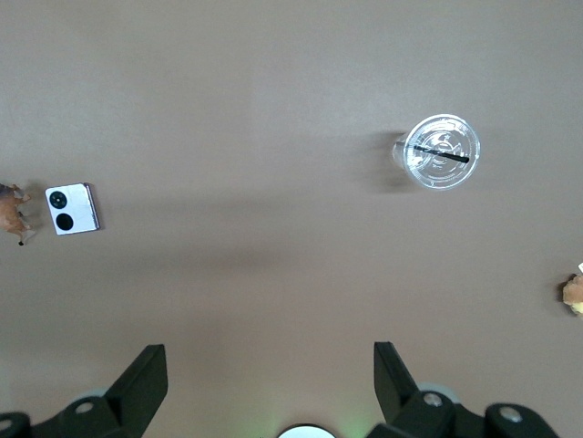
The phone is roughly 0.079 m across.
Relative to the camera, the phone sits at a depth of 0.617 m.
